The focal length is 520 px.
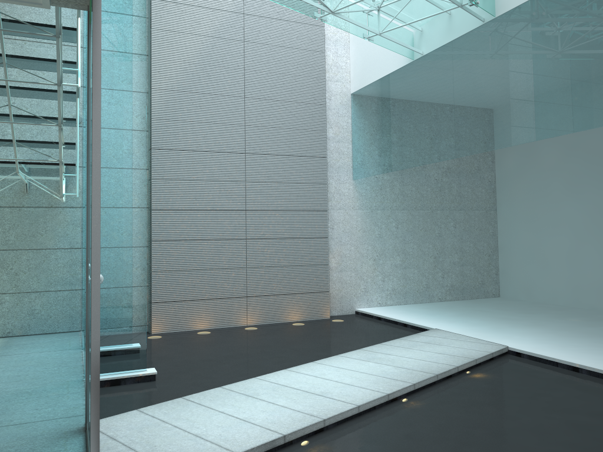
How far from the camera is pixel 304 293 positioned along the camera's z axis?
5870mm

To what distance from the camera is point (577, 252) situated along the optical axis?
6143 millimetres

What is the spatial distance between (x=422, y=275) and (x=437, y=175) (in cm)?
134

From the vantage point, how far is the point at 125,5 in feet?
11.8

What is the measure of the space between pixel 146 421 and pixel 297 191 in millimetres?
3644

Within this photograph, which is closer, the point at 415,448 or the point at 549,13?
the point at 415,448

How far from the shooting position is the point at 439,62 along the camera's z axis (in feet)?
16.1

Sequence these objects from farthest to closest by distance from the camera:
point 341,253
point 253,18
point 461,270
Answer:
point 461,270 > point 341,253 > point 253,18

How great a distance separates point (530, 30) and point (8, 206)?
4.77 meters

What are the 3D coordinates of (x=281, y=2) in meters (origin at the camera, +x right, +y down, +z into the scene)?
(-0.15, -1.56, 3.95)

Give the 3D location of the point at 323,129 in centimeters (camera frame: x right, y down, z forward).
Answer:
(26, -92, 609)

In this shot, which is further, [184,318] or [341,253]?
[341,253]

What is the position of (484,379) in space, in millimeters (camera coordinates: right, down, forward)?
(1193, 1119, 3406)

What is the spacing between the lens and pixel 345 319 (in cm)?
594

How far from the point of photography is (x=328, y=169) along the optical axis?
6.29m

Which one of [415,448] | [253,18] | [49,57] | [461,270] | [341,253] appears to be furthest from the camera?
[461,270]

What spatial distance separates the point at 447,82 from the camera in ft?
15.7

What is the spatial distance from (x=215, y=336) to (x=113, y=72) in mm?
2648

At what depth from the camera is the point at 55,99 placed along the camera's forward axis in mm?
3866

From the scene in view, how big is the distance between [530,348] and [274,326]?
255 centimetres

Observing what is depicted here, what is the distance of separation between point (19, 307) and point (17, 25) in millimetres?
2797

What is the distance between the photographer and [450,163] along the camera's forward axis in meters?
7.04

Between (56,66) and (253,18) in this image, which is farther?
(253,18)
